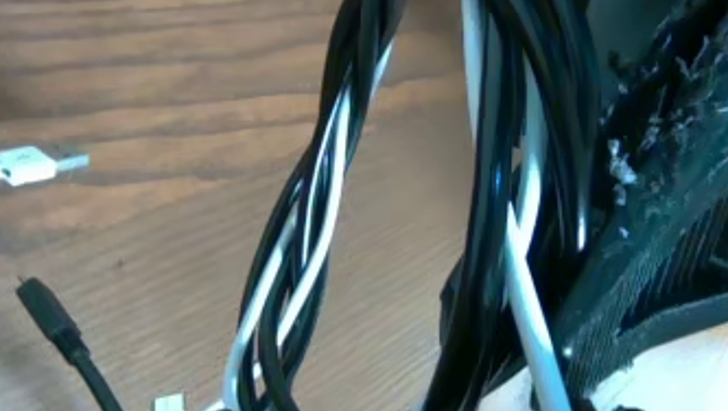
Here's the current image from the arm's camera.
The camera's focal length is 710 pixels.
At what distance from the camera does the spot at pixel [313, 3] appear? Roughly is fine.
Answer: 37cm
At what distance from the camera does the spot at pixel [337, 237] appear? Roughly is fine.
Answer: 37cm
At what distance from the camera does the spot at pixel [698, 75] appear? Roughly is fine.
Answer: 10cm
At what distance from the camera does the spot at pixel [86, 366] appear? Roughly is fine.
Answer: 27cm
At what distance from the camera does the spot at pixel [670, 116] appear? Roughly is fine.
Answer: 10cm
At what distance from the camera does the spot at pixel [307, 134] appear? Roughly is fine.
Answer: 36cm
